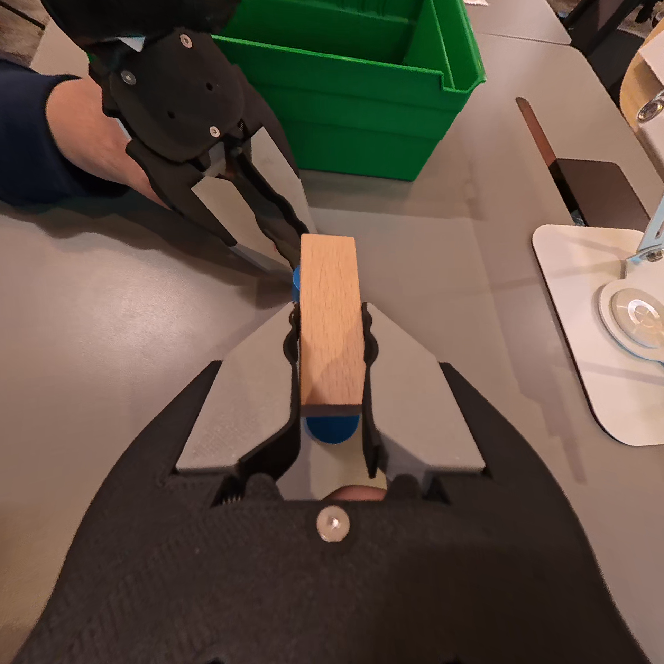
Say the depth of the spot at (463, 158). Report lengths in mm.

I'd say 333 millimeters.

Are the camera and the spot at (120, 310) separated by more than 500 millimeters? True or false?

false

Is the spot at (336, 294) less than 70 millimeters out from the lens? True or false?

false

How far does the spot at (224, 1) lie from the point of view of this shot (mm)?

94 millimeters.

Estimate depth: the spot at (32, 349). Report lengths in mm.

Somewhere near 196 millimeters.

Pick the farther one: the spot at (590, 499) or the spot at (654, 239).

The farther one is the spot at (654, 239).

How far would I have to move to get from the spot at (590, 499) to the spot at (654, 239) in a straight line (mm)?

approx 253 millimeters

